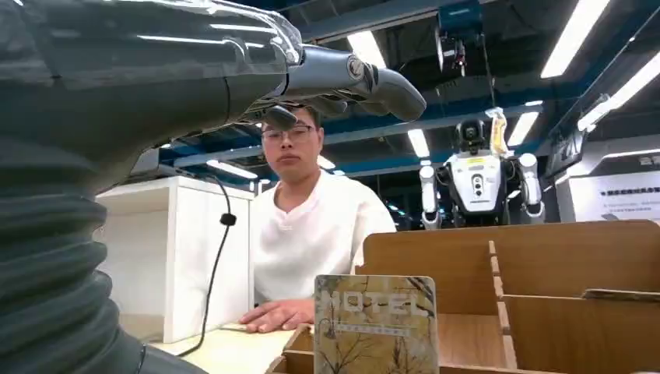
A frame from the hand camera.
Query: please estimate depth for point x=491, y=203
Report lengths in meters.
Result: 1.124 m
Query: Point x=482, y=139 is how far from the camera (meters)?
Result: 1.213 m
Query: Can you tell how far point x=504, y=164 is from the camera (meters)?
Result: 1.145 m
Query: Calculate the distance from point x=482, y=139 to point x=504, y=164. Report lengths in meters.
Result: 0.126 m
